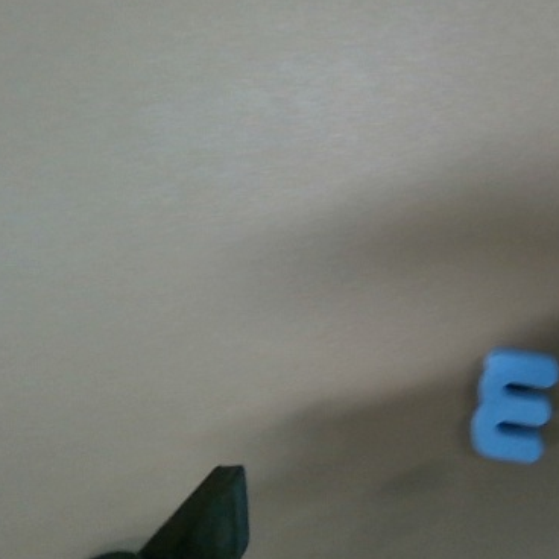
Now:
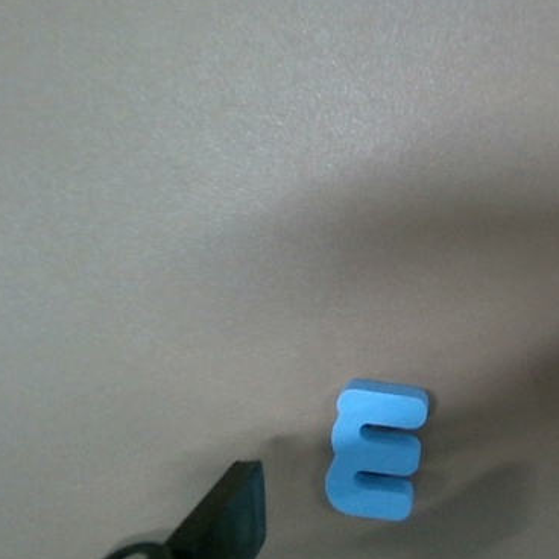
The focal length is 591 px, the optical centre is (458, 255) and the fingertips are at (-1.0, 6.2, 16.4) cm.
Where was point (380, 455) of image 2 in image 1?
[517, 409]
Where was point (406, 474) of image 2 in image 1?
[538, 425]
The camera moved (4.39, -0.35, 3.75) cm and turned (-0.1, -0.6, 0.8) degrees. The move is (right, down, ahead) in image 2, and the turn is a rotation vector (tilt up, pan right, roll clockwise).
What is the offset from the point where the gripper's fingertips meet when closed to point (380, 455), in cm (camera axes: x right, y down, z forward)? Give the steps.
In image 1: (517, 409)
Lens distortion: small
Without the rotation = (517, 409) rotated by (0.1, 0.6, -0.8) degrees = (525, 407)
Parallax in x = 525 − 380 = 145 px
Pixels from centre = 525 − 458 = 67 px
Depth = (focal length × move right − pixels from centre × move ahead) ÷ parallax = (591 × 4.39 − 67 × 3.75) ÷ 145 = (2594.49 − 251.25) ÷ 145 = 2343.24 ÷ 145 = 16.2 cm
Right of the camera = (x − centre x) × depth ÷ focal length = (380 − 458) × 16.2 ÷ 591 = -2.1 cm
Down from the camera = (y − centre y) × depth ÷ focal length = (455 − 255) × 16.2 ÷ 591 = 5.5 cm
Offset = (right, down, depth) − fingertips = (-2.1, 5.5, 16.2) − (-1.0, 6.2, 16.4) = (-1.1, -0.7, -0.2) cm
Is that point where the fingertips would close? yes
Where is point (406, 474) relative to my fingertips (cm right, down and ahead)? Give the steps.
In image 1: (538, 425)
Lens distortion: small
Without the rotation = (538, 425) rotated by (0.1, 0.6, -0.8) degrees = (547, 423)
Parallax in x = 547 − 406 = 141 px
Pixels from centre = 547 − 458 = 89 px
Depth = (focal length × move right − pixels from centre × move ahead) ÷ parallax = (591 × 4.39 − 89 × 3.75) ÷ 141 = (2594.49 − 333.75) ÷ 141 = 2260.74 ÷ 141 = 16.0 cm
Right of the camera = (x − centre x) × depth ÷ focal length = (406 − 458) × 16.0 ÷ 591 = -1.4 cm
Down from the camera = (y − centre y) × depth ÷ focal length = (474 − 255) × 16.0 ÷ 591 = 5.9 cm
Offset = (right, down, depth) − fingertips = (-1.4, 5.9, 16.0) − (-1.0, 6.2, 16.4) = (-0.4, -0.3, -0.4) cm
Is that point where the fingertips would close? yes
